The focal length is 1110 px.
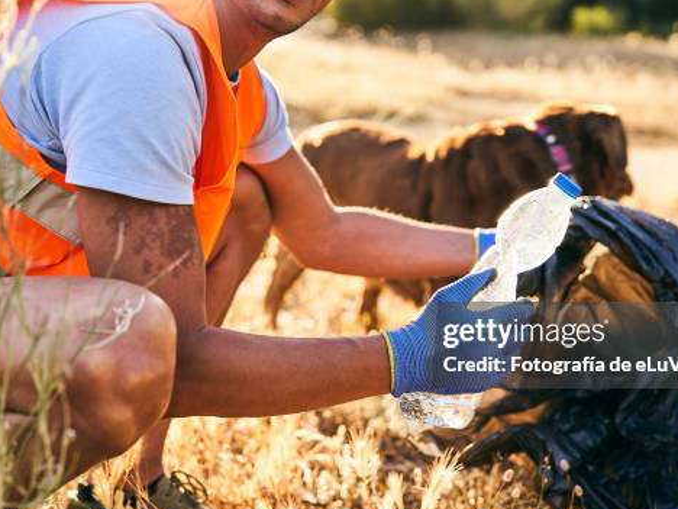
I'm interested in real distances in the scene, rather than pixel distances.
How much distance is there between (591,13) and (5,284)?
59.4 feet

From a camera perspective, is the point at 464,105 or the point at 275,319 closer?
the point at 275,319

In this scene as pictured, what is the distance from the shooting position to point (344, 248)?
3.14 meters

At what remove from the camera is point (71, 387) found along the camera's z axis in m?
2.00

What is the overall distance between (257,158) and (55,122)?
0.88 meters

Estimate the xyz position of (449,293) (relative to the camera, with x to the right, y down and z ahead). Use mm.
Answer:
(228, 81, 2290)

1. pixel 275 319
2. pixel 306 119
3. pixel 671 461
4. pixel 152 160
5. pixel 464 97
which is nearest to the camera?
pixel 152 160

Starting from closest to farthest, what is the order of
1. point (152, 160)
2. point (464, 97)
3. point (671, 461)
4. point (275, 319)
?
point (152, 160), point (671, 461), point (275, 319), point (464, 97)

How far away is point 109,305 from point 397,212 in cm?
281

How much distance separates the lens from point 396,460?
3.35m

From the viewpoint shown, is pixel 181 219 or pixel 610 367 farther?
pixel 610 367

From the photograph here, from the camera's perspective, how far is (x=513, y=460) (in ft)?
10.3

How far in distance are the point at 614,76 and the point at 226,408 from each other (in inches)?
433

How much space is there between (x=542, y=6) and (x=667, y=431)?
662 inches

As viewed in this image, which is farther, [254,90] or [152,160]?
[254,90]

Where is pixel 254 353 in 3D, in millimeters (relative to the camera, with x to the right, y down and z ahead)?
(-164, 190, 2153)

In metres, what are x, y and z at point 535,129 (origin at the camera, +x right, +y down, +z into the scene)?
(0.78, -0.49, 4.41)

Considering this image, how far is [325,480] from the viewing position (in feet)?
9.85

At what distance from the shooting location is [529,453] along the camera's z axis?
293cm

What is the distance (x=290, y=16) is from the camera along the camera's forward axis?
240 cm

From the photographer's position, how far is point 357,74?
11361mm

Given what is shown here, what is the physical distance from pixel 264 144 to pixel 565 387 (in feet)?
3.44

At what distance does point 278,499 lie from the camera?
2.84 metres
